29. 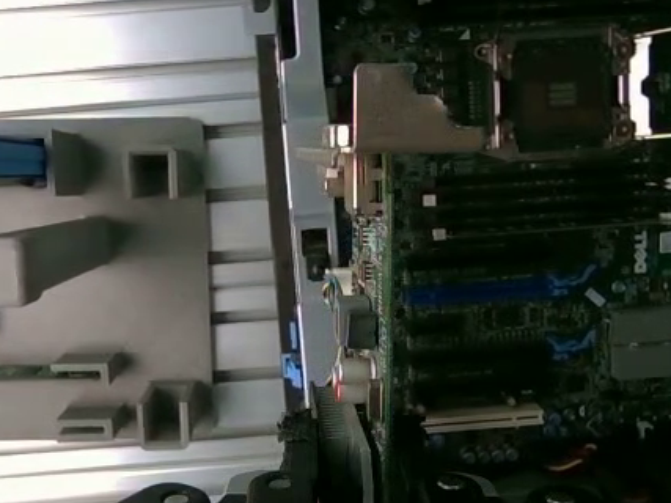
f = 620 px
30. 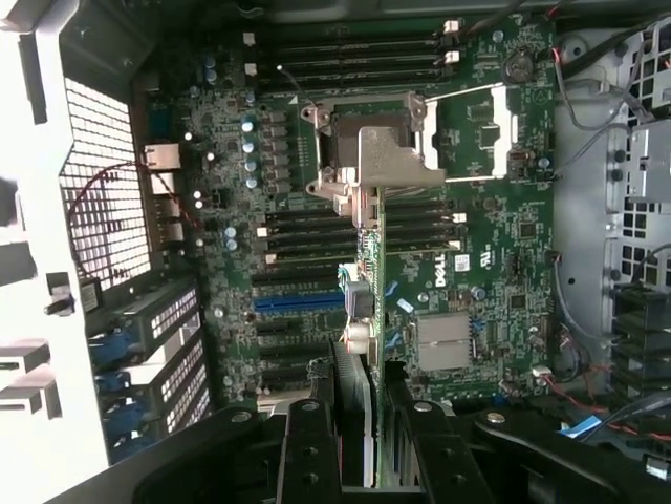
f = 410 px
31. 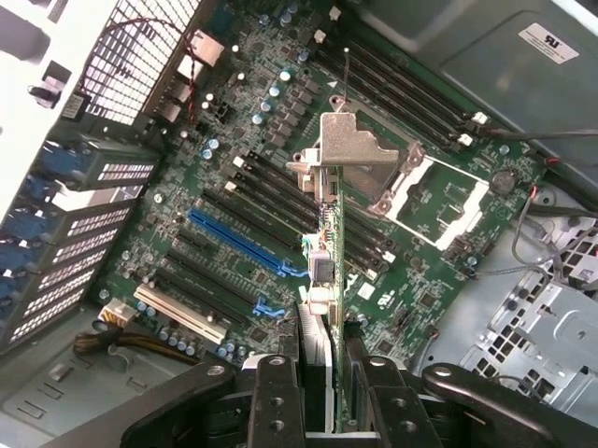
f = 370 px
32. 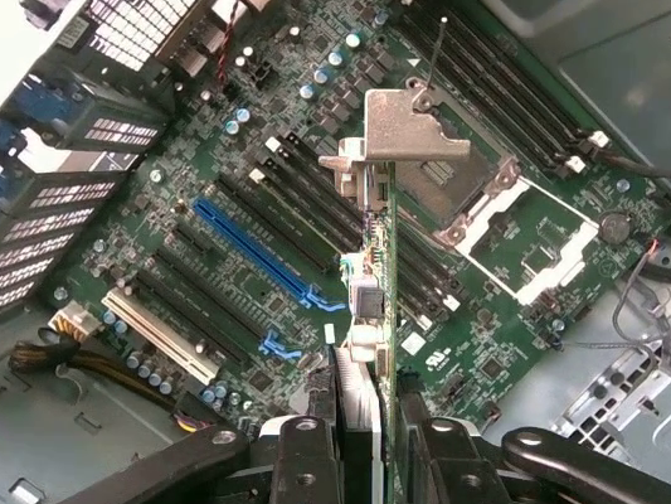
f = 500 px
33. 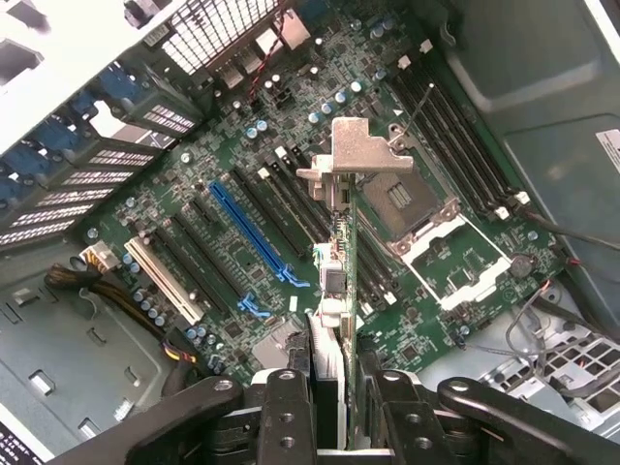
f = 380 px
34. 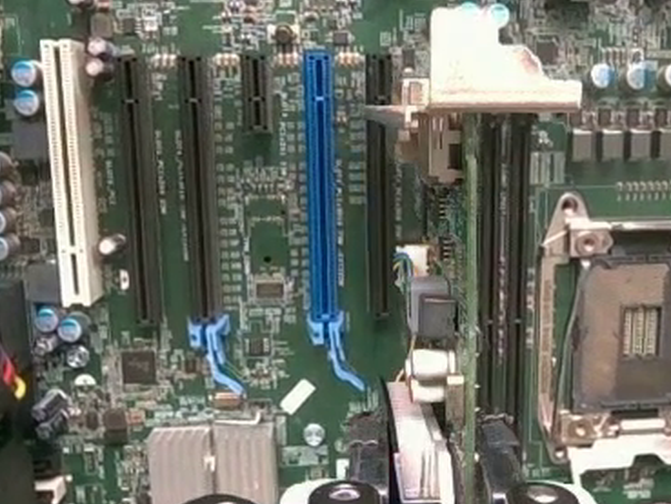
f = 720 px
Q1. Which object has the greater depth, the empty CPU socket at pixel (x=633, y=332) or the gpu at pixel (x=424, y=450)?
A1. The empty CPU socket, it's more distant.

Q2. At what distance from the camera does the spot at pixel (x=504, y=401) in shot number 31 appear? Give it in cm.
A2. Close to 8.7 centimeters.

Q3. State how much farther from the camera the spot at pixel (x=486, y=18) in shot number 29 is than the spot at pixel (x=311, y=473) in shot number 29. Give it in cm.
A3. 25.5 centimeters.

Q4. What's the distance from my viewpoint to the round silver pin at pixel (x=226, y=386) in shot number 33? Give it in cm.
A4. I'd estimate 10.1 centimeters.

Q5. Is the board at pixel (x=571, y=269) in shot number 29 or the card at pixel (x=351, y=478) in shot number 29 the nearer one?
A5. Closer: the card

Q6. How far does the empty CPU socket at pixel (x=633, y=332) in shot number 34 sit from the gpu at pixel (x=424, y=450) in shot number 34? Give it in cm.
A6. About 15.4 centimeters.

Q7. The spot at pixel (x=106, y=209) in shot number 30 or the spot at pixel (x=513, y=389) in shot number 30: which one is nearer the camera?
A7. The spot at pixel (x=106, y=209) in shot number 30.

